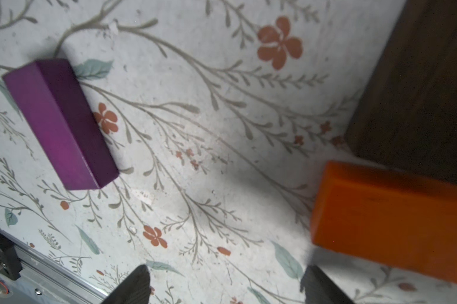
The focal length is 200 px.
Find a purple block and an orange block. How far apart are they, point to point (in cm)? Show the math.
Purple block: pixel (44, 87), depth ≈ 8.6 cm
Orange block: pixel (441, 229), depth ≈ 6.2 cm
Offset in the image plane ≈ 15.5 cm
Depth offset = 8.6 − 6.2 = 2.4 cm
Distance = √(offset in the image plane² + depth offset²) = √(15.5² + 2.4²) = 15.7 cm
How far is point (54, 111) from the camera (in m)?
0.090
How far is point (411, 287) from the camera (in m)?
0.090
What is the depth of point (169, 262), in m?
0.139
